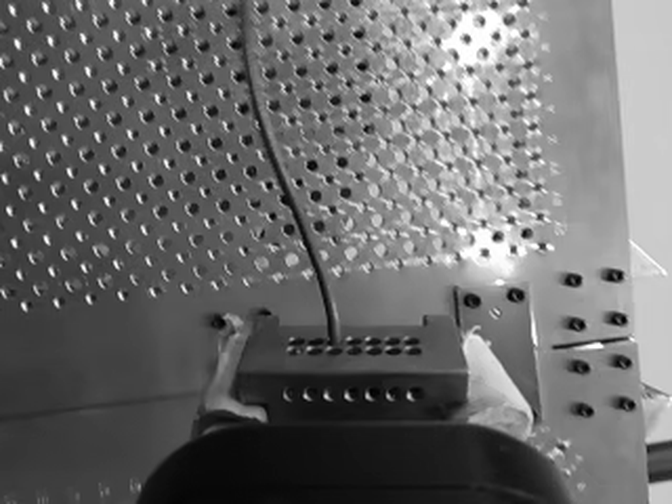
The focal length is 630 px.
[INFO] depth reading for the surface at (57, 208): 40 cm
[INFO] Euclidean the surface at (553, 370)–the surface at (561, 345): 2 cm
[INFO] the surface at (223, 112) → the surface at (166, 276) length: 11 cm
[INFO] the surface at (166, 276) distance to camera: 41 cm
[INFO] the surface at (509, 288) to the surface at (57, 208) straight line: 30 cm
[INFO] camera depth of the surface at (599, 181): 43 cm
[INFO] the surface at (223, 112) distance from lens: 41 cm
